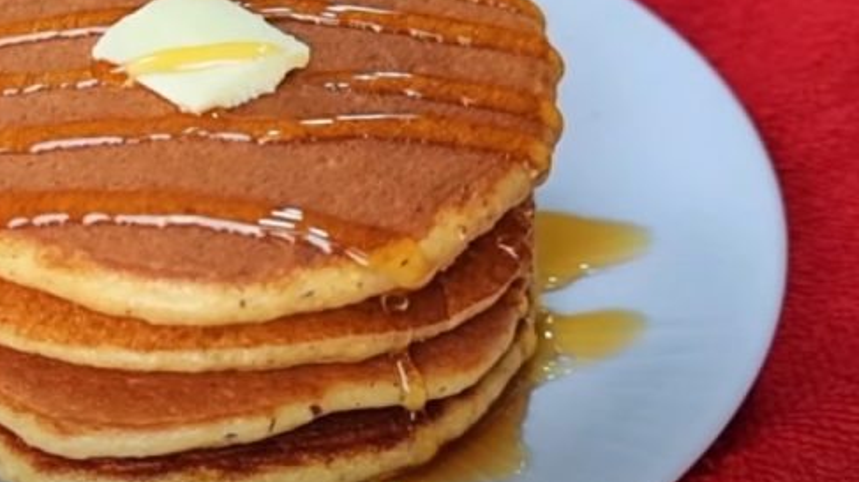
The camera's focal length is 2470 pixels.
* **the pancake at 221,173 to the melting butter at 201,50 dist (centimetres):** 3
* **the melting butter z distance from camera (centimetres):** 46
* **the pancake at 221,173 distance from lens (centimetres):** 44
